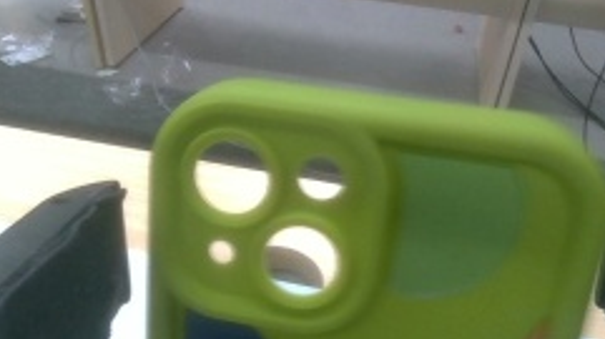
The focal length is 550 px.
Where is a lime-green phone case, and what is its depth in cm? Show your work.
Position in the image: (370, 295)
Edge pixels: (150, 273), (592, 278)
Span in the image = sqrt((592 - 150)^2 + (278 - 273)^2) = 442 px
True span: about 6.7 cm
Distance from the camera = focal length * true span / span in the image = 550 * 6.7 / 442 = 8.3 cm
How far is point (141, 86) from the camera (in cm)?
159.7
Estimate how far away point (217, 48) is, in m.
1.816
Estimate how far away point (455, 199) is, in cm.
7.9
